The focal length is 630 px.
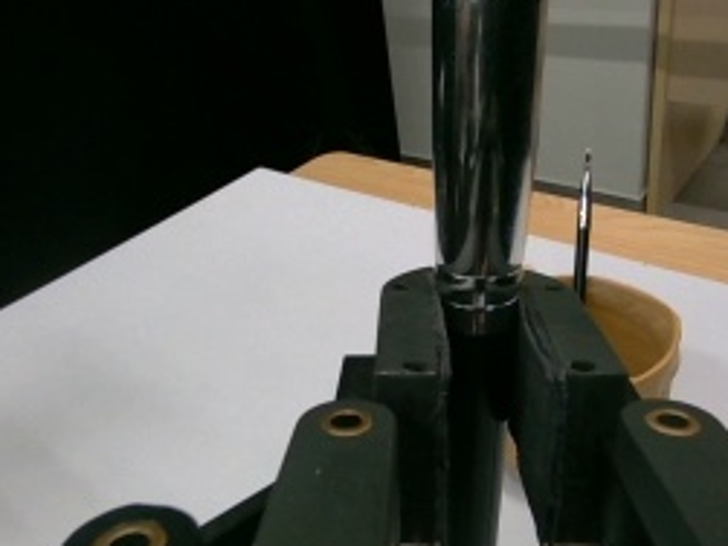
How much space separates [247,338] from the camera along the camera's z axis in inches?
16.69

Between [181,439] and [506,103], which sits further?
[181,439]

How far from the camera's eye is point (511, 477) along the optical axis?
291mm

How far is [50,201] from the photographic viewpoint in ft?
3.778

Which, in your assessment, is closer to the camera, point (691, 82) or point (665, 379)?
point (665, 379)

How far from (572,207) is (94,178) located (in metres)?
0.961

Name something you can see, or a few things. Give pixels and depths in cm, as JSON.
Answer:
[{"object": "silver metal collar", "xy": [482, 155], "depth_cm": 7.0}]

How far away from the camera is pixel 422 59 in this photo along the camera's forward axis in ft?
5.501

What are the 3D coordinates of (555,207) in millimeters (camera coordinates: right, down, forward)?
(164, -56, 527)

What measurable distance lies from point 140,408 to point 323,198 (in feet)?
0.856

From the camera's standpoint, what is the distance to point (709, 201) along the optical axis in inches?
62.49

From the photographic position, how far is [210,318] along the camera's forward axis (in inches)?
17.78

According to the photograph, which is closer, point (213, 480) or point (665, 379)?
point (665, 379)

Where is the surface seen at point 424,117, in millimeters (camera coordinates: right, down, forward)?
(175, -435, 1770)

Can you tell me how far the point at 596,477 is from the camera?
0.070 m

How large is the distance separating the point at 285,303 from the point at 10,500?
0.640 ft

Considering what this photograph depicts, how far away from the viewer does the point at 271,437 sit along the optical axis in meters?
0.345

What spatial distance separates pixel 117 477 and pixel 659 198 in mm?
1492
